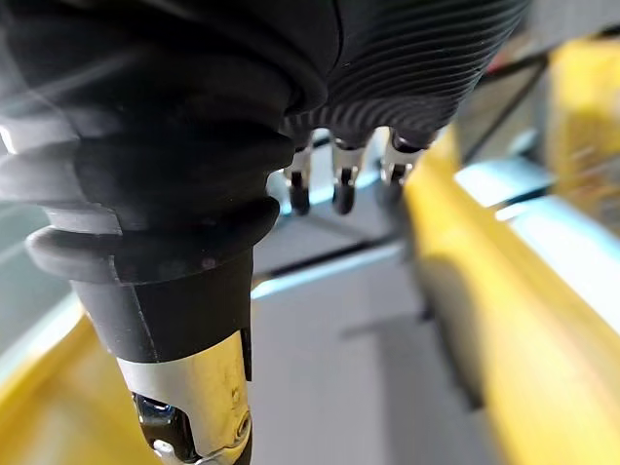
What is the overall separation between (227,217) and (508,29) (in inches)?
3.36

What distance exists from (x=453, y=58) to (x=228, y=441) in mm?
126

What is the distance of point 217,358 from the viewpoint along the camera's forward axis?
0.258 ft

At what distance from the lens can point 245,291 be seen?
0.260ft

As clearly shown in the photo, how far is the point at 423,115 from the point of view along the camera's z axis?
99 mm

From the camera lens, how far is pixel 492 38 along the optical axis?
7.6 centimetres

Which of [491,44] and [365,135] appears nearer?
[491,44]

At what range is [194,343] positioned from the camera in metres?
0.07

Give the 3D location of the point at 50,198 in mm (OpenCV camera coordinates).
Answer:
(-43, -6, 48)

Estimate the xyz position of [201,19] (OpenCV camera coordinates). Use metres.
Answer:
(-0.015, -0.029, 0.041)

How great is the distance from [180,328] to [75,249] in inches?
1.08

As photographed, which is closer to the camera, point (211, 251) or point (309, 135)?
point (211, 251)

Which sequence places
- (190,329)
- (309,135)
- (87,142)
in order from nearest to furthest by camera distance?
(87,142), (190,329), (309,135)

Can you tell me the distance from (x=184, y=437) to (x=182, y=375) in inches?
1.09

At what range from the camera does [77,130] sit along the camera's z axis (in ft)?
0.14

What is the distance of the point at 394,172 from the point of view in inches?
6.16

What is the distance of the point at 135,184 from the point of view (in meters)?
0.04

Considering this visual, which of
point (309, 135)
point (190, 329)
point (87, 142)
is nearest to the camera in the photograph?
point (87, 142)

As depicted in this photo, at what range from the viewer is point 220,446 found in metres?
0.09

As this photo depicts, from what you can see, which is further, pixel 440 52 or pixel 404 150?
pixel 404 150

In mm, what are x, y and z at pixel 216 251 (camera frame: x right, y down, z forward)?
(-20, 4, 61)
